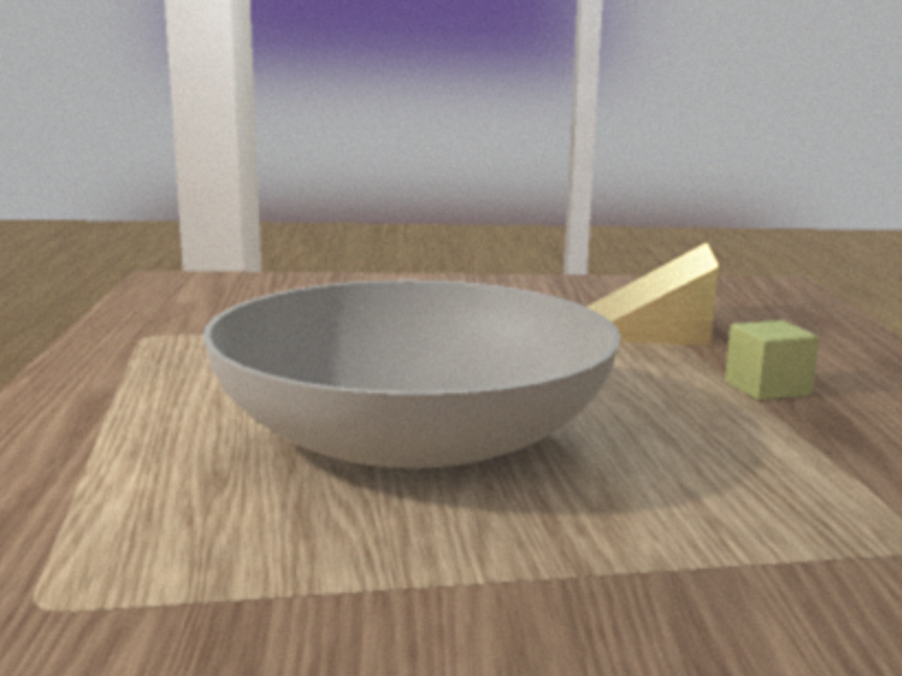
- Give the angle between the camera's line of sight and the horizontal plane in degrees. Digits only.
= 16
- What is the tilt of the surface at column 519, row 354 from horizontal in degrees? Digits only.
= 46
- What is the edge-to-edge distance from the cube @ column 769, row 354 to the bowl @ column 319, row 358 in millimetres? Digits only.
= 100
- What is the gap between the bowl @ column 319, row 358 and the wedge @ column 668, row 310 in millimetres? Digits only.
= 113
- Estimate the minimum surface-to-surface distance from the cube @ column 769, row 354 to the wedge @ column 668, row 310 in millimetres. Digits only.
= 68
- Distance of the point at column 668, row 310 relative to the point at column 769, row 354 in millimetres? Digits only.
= 115
